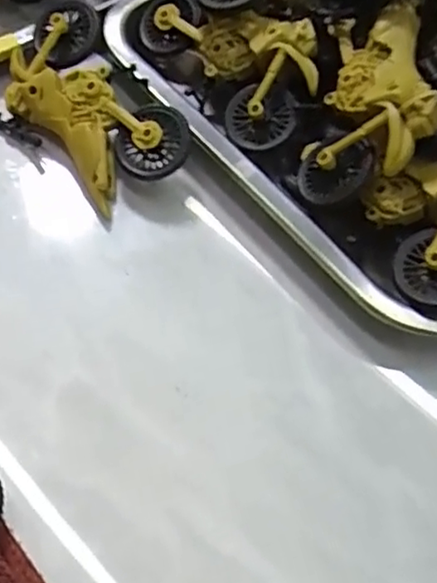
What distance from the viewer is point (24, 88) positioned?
1.049ft

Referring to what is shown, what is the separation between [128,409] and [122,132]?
138mm

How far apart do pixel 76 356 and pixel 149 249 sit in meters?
0.067

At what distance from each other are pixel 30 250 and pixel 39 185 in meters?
0.038

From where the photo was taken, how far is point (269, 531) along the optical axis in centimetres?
25.4

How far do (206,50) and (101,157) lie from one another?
8.7cm

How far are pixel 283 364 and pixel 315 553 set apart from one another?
0.263 feet

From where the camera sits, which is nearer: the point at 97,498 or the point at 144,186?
the point at 97,498

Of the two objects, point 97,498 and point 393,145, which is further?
point 393,145

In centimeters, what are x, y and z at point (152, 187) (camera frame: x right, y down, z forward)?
(-3.4, -5.3, 32.8)

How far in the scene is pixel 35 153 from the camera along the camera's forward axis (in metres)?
0.326

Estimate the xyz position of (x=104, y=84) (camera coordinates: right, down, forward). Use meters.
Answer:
(-0.057, -0.102, 0.315)

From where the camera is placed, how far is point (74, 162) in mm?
316

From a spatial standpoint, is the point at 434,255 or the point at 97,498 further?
the point at 434,255

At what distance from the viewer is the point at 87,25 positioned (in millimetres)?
329

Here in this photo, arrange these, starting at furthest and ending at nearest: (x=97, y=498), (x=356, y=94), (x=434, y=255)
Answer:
1. (x=356, y=94)
2. (x=434, y=255)
3. (x=97, y=498)

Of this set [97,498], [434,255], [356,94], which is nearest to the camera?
[97,498]

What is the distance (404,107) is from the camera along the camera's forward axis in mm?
287

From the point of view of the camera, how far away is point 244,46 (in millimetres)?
335

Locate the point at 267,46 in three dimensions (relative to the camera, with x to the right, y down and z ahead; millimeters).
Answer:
(24, -123, 327)

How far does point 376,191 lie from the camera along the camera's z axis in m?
0.301

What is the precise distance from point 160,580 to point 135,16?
0.972 feet

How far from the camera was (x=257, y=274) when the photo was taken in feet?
1.017
